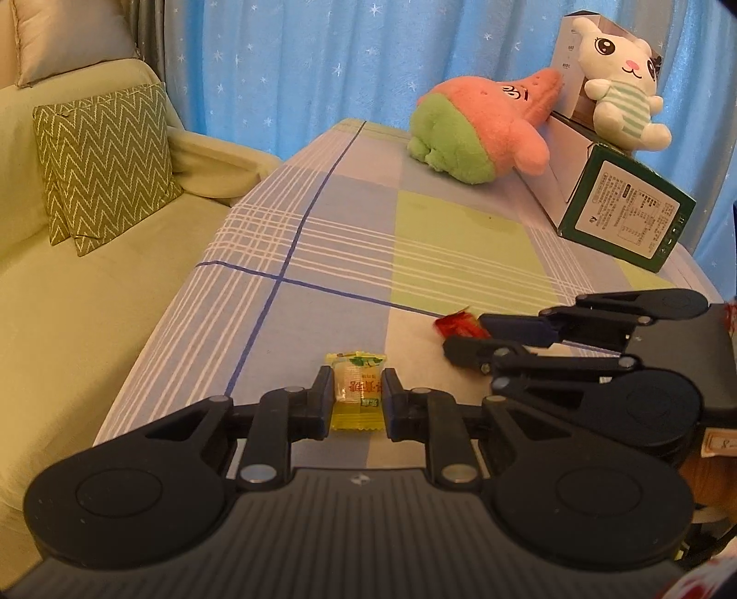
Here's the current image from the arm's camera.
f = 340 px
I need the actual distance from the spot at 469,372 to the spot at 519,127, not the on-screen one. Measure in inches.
12.0 inches
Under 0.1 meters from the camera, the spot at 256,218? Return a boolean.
False
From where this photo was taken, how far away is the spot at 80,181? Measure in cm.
59.5 centimeters
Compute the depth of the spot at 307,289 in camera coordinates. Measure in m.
0.228 meters
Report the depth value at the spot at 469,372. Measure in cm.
19.9 centimeters
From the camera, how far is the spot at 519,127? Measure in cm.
34.2 centimeters
